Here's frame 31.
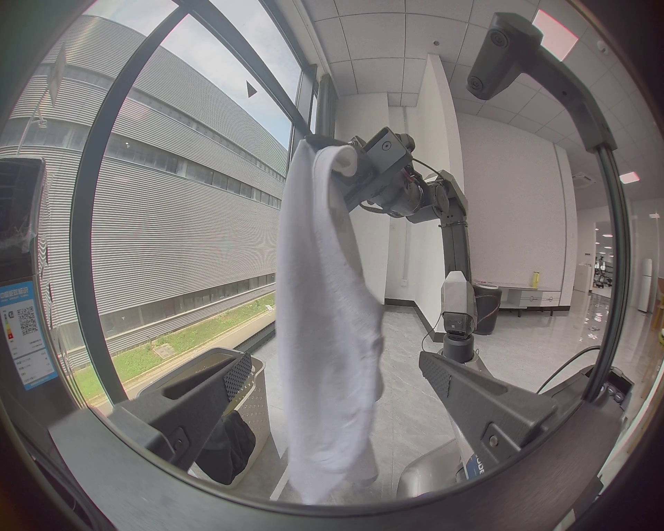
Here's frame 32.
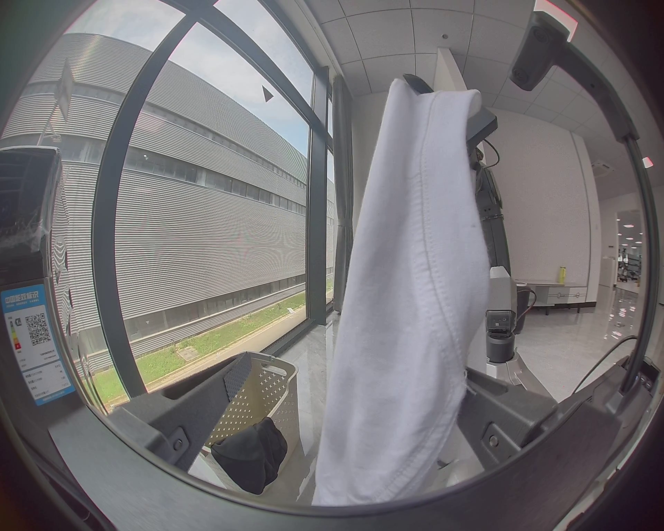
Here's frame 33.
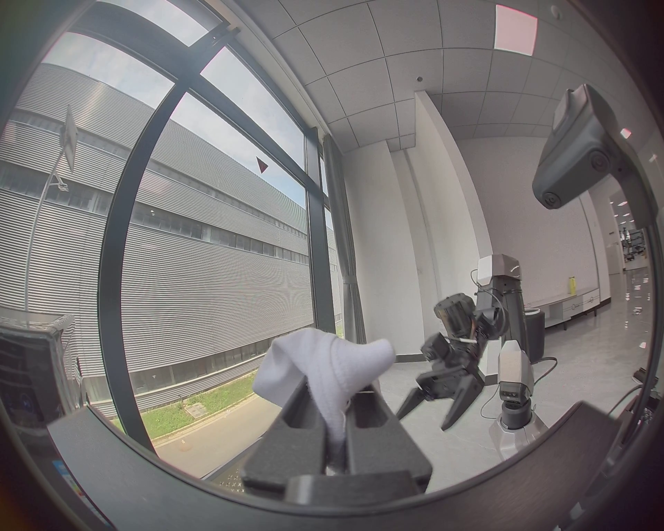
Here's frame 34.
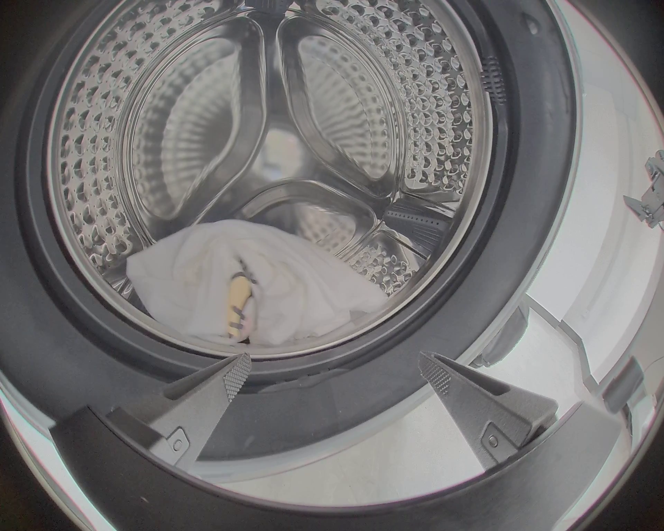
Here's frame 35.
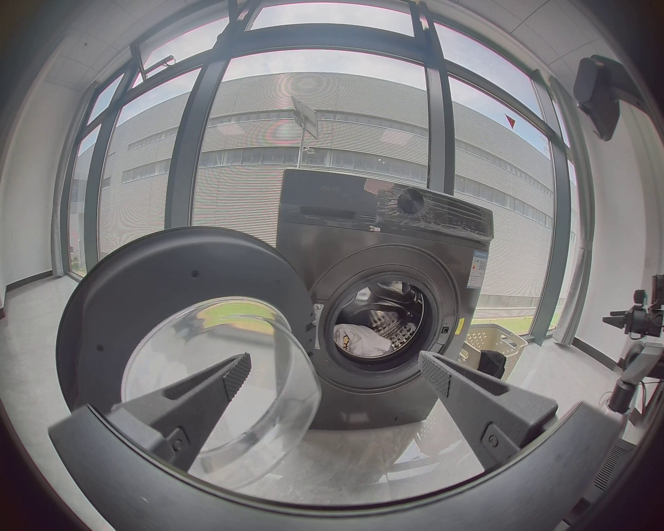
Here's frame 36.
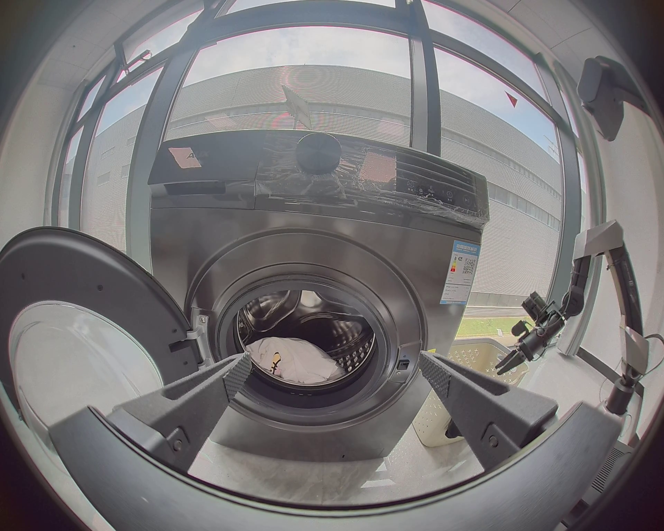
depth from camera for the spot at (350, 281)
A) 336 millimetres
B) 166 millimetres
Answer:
A)
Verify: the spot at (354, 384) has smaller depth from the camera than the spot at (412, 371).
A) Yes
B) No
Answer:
B)
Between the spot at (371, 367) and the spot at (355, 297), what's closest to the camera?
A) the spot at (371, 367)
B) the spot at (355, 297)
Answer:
B)
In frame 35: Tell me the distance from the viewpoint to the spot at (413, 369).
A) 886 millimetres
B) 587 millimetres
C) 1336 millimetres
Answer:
B)
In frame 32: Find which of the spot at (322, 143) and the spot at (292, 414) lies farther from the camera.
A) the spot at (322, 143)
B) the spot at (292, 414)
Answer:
A)
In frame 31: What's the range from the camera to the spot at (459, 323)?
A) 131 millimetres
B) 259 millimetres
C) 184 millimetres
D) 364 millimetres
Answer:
D)
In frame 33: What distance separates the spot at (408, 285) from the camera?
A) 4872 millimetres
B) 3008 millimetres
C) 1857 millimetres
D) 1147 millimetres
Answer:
C)
